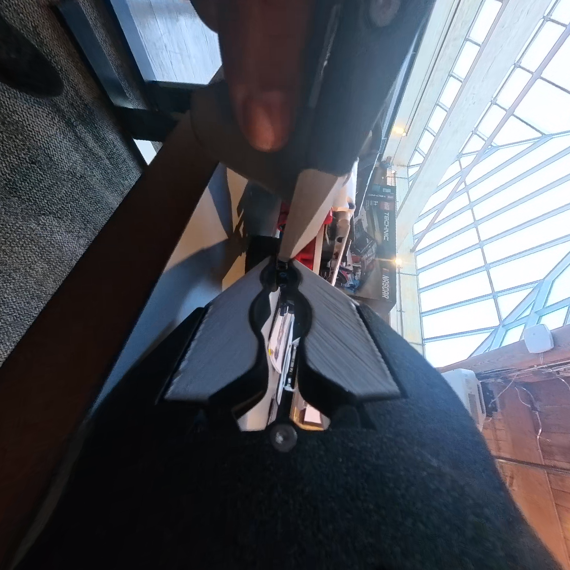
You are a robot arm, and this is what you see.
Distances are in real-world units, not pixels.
A straight line from pixel (5,278) to pixel (454,111) would be 6721mm long.
Pixel (454,111) has a depth from the camera of 4736mm.
The estimated depth of pixel (171,348) from the camera is 77mm.
Between pixel (188,55) and pixel (203,267), the distance is 1535mm.
Of pixel (245,268) and pixel (5,278), the one nearer the lens is pixel (245,268).
Of pixel (188,55) and pixel (203,267), the more distant from the viewpoint is pixel (188,55).
